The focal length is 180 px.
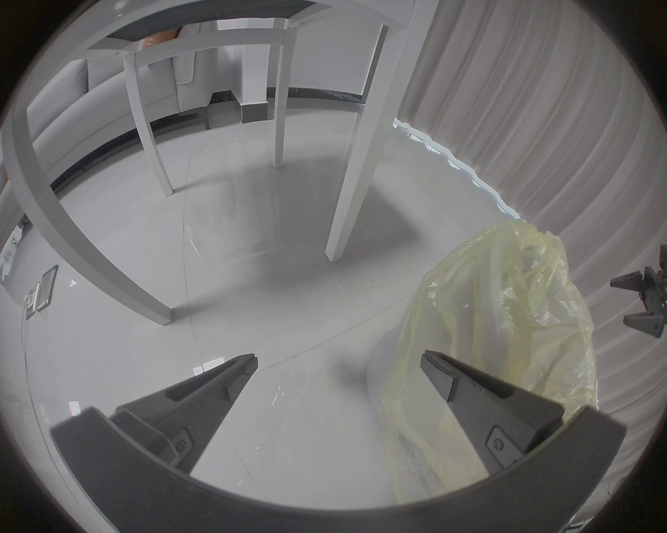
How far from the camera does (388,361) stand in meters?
0.276

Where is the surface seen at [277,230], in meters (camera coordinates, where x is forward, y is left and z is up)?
(0.371, 0.120, 0.081)

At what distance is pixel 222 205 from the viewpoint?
37.8 centimetres

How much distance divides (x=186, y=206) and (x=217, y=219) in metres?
0.112

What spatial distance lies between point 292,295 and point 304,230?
0.152 metres

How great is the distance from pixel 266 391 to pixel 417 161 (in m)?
1.058

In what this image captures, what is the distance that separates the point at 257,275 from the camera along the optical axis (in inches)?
12.17

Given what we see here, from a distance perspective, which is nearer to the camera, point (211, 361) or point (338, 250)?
point (211, 361)

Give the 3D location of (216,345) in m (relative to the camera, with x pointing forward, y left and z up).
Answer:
(0.234, 0.181, -0.119)

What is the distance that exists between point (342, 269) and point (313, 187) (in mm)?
267

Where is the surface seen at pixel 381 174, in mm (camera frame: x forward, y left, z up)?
(605, -175, 348)

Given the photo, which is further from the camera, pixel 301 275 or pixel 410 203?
pixel 410 203

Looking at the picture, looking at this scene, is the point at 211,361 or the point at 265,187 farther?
the point at 265,187

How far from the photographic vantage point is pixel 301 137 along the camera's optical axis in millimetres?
663

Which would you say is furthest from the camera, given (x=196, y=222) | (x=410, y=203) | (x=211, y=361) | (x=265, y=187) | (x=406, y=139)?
(x=406, y=139)

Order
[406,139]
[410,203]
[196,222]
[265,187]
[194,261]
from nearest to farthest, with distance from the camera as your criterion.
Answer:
[194,261] < [196,222] < [265,187] < [410,203] < [406,139]

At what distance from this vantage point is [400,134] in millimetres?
1047

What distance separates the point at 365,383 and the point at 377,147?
32.5 cm

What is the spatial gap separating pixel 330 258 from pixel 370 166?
0.621ft

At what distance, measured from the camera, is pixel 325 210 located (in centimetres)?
43.2

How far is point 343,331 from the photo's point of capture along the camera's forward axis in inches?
11.43

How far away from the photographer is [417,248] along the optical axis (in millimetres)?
432

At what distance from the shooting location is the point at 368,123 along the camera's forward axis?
15.5cm
